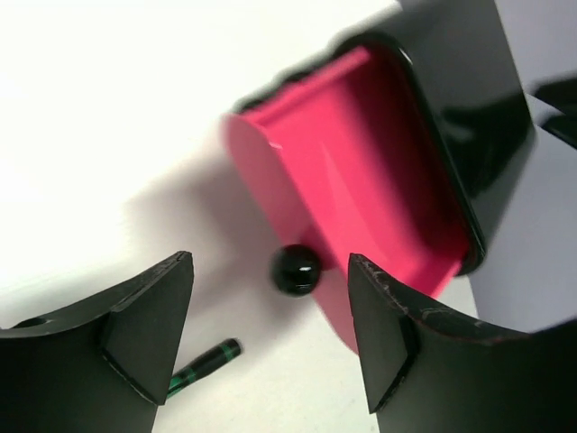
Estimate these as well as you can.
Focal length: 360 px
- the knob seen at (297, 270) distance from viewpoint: 19.3 centimeters.
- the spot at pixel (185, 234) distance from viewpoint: 30.3 centimeters.
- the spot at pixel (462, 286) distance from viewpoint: 60.1 centimeters.
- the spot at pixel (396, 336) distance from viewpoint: 8.3 centimeters.
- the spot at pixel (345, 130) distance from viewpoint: 25.0 centimeters.
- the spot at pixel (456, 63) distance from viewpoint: 24.8 centimeters.
